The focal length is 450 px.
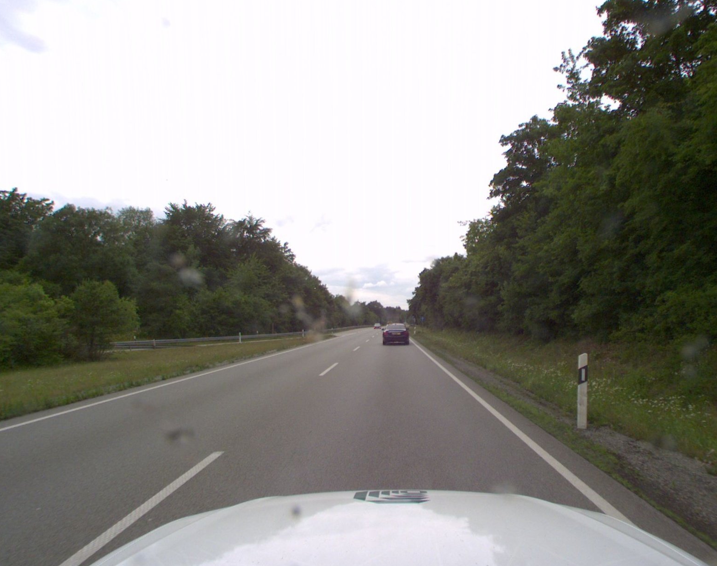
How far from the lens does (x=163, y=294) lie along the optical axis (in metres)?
53.0

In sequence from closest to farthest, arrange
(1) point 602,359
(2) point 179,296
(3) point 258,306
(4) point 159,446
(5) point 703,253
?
1. (4) point 159,446
2. (5) point 703,253
3. (1) point 602,359
4. (2) point 179,296
5. (3) point 258,306

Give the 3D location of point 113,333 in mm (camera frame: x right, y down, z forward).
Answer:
(-14931, 3156, 28298)

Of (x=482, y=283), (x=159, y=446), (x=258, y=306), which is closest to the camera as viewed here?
(x=159, y=446)

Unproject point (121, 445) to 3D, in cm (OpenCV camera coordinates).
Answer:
(-306, 209, 586)

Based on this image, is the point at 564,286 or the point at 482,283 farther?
the point at 482,283

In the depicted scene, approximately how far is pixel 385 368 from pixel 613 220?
8.61 meters

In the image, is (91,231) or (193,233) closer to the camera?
(91,231)

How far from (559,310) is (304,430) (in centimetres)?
1522

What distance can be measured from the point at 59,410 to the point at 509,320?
70.9ft

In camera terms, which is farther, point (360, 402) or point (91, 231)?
point (91, 231)

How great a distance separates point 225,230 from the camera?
79.9 meters

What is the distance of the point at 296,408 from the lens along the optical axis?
8.17 m

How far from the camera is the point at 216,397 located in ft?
31.4

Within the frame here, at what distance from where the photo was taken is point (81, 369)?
73.2 ft

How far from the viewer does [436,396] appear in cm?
900

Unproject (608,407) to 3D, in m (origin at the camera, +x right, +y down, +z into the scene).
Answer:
(4.44, 2.16, 7.53)

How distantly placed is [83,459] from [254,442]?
192cm

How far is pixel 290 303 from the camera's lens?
71.9 metres

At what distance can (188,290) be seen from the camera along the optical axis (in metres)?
66.6

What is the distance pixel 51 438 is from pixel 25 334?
802 inches

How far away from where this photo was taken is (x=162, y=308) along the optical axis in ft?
173

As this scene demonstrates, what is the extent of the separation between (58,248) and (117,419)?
2055 inches
